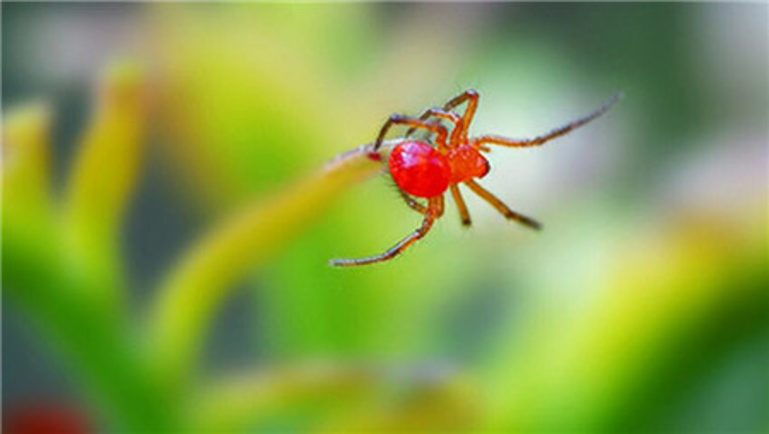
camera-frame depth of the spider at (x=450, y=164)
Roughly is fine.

7 centimetres

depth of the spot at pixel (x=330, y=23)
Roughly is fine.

10 centimetres

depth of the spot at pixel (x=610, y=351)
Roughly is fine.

9 centimetres

